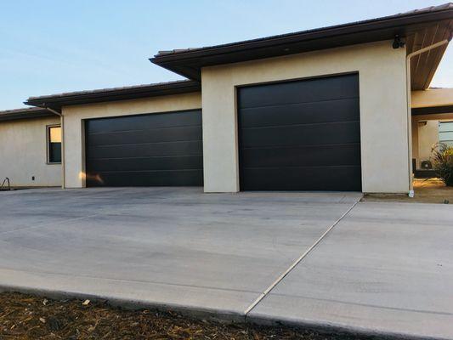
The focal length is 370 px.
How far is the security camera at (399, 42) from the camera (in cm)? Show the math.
Endpoints: (397, 34), (397, 48)
True size ≈ 33.0 cm
Size in pixels = 48 - 34 = 14 px
Depth = focal length × true size / size in pixels = 370 × 33.0 / 14 = 872.1 cm
